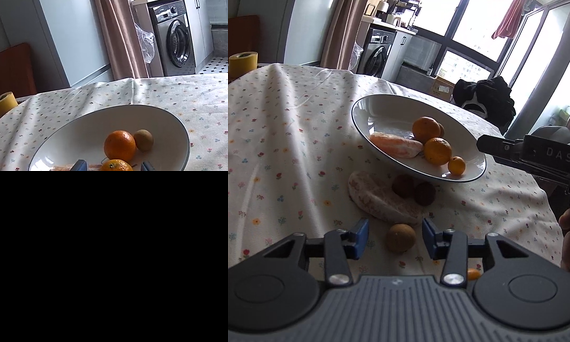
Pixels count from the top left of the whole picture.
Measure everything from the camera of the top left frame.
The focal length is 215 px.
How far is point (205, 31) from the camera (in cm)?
225.4
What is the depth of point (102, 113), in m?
0.345
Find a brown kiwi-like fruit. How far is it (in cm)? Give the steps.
Location: (143, 140)
Edge pixels: (140, 130), (148, 151)
Span in pixels = sqrt((148 - 140)**2 + (151 - 130)**2) = 22 px
Physical span ~ 3.0 cm
Distance from the camera = focal length * physical span / span in pixels = 215 * 3.0 / 22 = 29.3 cm
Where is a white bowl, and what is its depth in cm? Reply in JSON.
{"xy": [184, 154], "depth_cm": 21.5}
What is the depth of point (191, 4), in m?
1.928
